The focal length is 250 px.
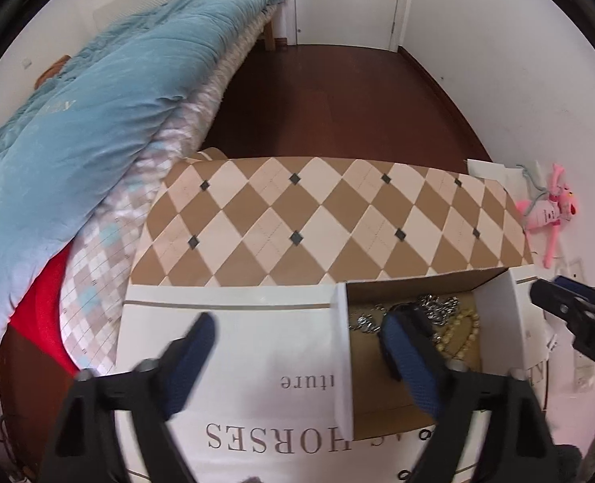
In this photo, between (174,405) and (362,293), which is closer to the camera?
(174,405)

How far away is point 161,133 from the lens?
354 mm

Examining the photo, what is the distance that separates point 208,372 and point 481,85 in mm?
1426

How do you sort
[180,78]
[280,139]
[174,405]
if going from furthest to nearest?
[280,139] → [180,78] → [174,405]

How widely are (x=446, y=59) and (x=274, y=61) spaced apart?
115.7 centimetres

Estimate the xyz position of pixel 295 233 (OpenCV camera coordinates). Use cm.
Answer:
(-0.2, -0.8, 27.3)

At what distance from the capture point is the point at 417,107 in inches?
44.38

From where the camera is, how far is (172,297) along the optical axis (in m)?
0.243

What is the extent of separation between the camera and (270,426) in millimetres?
184

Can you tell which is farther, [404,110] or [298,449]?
[404,110]

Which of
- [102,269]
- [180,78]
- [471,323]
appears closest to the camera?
[471,323]

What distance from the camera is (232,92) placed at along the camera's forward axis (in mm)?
1199

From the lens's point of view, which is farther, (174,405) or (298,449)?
(298,449)

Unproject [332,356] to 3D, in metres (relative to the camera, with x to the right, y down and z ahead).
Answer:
(0.033, 0.110, 0.214)

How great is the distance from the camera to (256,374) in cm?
20.8

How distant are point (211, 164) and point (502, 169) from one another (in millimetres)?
893

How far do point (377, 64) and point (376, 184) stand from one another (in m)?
1.699

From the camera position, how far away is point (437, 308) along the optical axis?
0.730 ft

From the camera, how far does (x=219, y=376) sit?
20.6 centimetres

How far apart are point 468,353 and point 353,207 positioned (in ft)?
0.722

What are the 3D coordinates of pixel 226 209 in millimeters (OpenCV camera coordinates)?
(-87, -39, 290)

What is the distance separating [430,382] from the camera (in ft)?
0.208

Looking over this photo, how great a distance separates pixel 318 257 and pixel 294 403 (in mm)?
152
